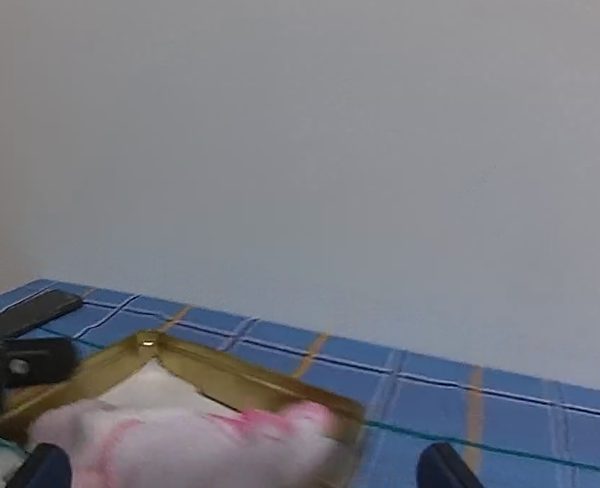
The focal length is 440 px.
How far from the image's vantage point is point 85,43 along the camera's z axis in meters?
0.47

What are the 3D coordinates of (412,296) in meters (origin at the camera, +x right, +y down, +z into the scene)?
(0.108, 0.047, 0.403)

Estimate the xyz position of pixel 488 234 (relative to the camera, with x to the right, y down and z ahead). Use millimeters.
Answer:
(166, -14, 359)

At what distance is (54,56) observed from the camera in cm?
49.4

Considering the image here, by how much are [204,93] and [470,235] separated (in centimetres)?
29.5

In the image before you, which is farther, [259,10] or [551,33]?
[259,10]

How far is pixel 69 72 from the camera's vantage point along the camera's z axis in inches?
19.30

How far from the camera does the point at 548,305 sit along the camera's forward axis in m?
0.35

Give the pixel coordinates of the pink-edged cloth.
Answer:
[197,479]

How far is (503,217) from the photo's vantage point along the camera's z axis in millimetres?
350

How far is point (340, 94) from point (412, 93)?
0.07 m

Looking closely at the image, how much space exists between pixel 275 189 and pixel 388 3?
0.699 ft

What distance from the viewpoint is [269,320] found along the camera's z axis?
471mm

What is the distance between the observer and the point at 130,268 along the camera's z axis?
52.9 cm

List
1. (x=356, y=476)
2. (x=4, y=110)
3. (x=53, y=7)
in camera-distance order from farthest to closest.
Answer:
(x=4, y=110)
(x=53, y=7)
(x=356, y=476)

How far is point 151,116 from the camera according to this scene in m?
0.46

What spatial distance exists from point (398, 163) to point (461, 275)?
113mm

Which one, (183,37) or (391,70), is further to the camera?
(183,37)
